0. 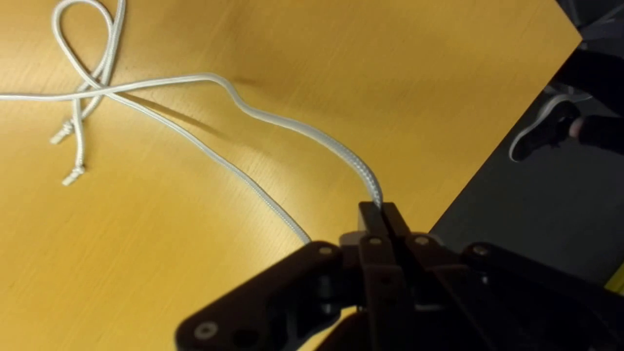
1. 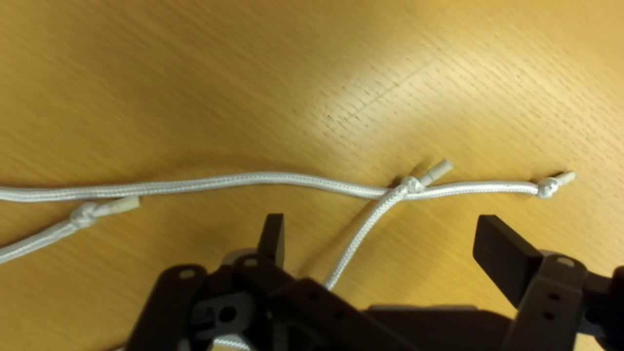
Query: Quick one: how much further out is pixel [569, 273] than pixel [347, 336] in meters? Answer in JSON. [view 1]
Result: {"estimate_m": 0.033}
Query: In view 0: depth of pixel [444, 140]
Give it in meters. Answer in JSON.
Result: {"estimate_m": 0.457}
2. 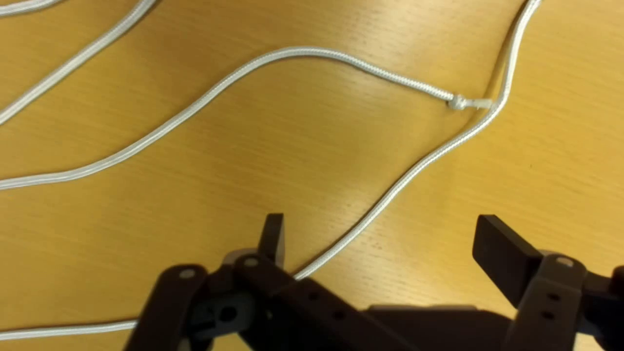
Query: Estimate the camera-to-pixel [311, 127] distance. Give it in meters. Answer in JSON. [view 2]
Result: {"estimate_m": 0.254}
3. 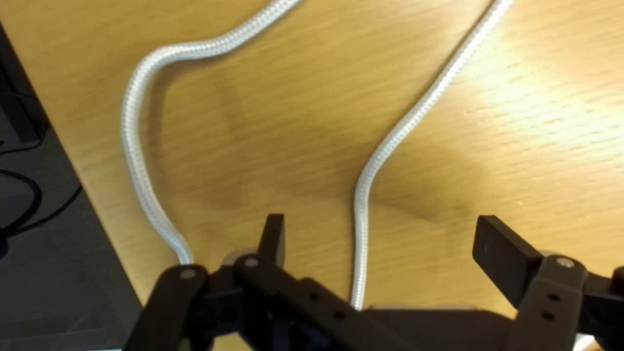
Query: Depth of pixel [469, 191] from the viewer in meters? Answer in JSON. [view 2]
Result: {"estimate_m": 0.263}
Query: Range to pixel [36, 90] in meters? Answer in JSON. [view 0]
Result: {"estimate_m": 0.348}
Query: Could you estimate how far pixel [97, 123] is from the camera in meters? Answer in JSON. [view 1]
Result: {"estimate_m": 0.177}
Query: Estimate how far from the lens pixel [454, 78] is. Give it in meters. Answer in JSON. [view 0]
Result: {"estimate_m": 0.440}
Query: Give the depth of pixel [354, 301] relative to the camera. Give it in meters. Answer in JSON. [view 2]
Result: {"estimate_m": 0.283}
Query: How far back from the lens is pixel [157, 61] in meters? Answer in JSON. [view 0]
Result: {"estimate_m": 0.364}
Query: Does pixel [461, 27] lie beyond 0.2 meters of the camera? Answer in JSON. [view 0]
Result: {"estimate": true}
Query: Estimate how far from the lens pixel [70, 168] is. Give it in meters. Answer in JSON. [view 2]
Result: {"estimate_m": 0.263}
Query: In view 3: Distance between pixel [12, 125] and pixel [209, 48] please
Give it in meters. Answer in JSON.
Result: {"estimate_m": 1.370}
